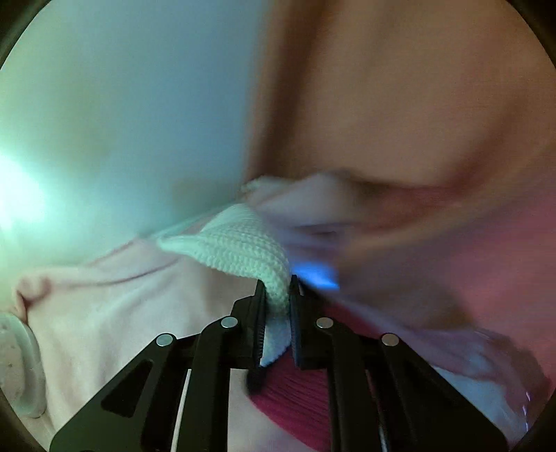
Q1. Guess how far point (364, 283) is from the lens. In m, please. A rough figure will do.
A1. 0.20 m

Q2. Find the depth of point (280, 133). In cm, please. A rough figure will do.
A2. 27 cm

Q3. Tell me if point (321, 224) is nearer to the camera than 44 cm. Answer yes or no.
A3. yes

